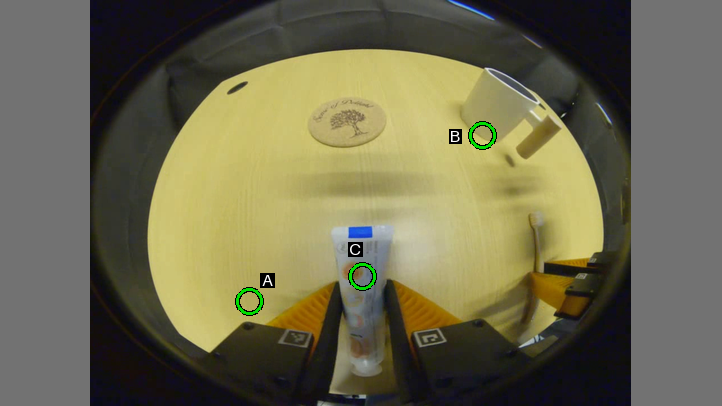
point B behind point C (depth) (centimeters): 9
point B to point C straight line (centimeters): 27
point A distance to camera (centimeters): 14
